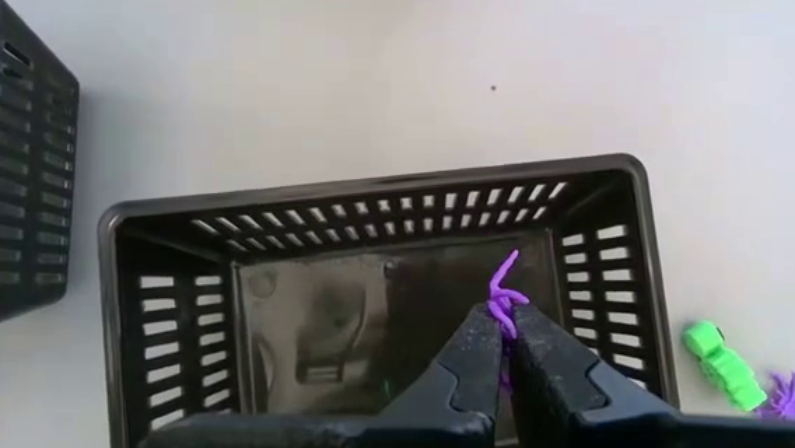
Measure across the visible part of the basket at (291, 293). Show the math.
Real size ≈ 16.0 cm
Edge pixels: (106, 351), (660, 278)
Size in pixels = √((660 - 106)² + (351 - 278)²) = 559 px
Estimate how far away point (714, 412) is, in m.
0.19
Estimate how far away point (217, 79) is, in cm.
18.6
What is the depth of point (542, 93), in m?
0.20
